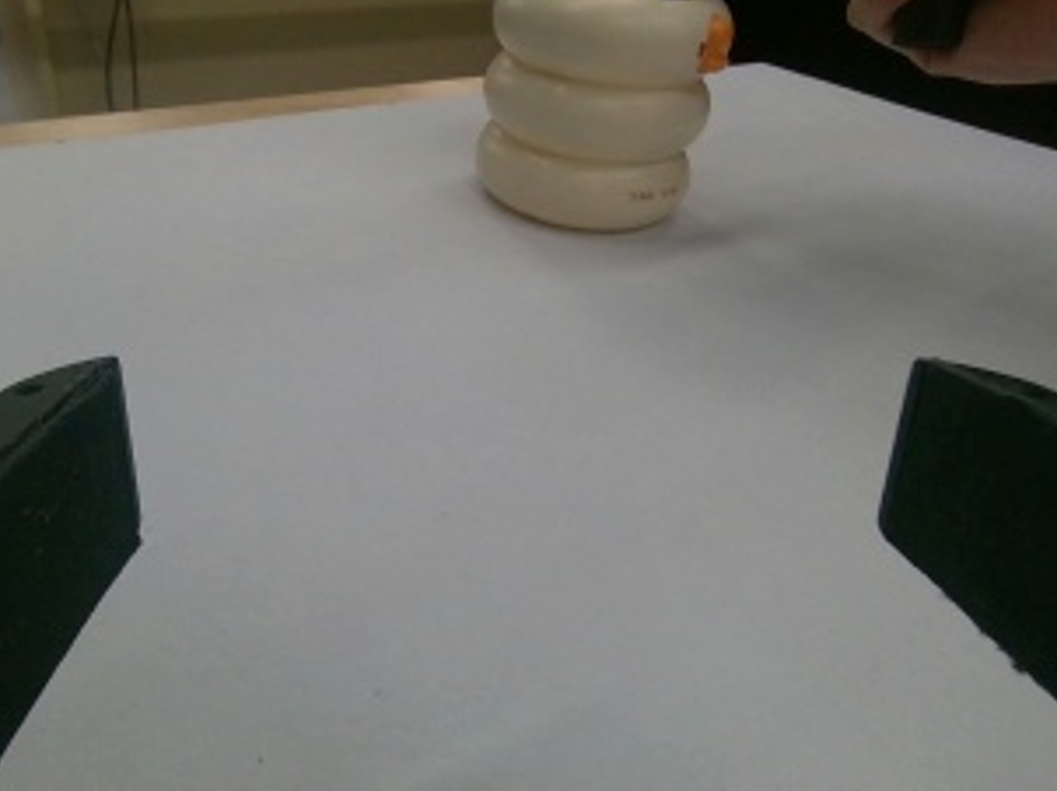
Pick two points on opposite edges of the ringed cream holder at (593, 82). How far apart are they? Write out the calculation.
Real span ≈ 9.8 cm
Opposite edges: (484, 84), (705, 114)
Span in the image = sqrt((705 - 484)^2 + (114 - 84)^2) = 223 px
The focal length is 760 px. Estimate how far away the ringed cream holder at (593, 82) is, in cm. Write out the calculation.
Depth = focal length * real span / span in the image = 760 * 9.8 / 223 = 33.4 cm
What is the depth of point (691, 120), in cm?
32.7
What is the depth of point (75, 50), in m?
1.40
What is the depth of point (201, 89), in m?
1.51
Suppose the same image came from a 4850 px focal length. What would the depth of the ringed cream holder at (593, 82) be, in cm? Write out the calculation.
Depth = focal length * real span / span in the image = 4850 * 9.8 / 223 = 213.1 cm
